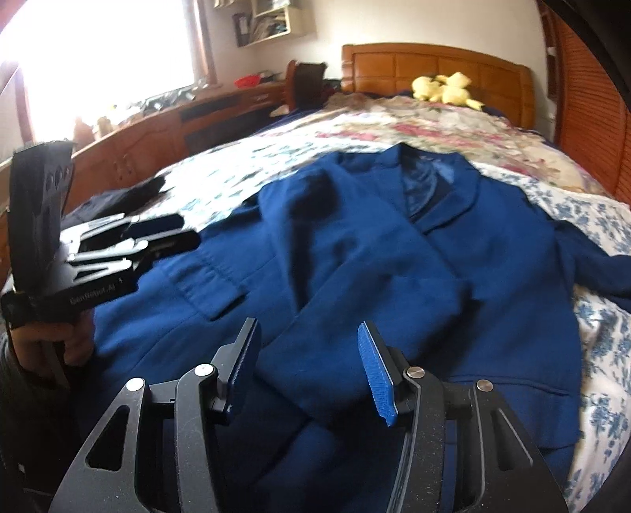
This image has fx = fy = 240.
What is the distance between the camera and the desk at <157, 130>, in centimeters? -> 91.3 centimeters.
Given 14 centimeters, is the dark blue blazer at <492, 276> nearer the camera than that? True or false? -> False.
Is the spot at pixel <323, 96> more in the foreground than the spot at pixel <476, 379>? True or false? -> False.
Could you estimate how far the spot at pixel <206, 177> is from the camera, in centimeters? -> 53.4 centimeters.
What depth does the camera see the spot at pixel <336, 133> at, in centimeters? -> 73.8 centimeters.
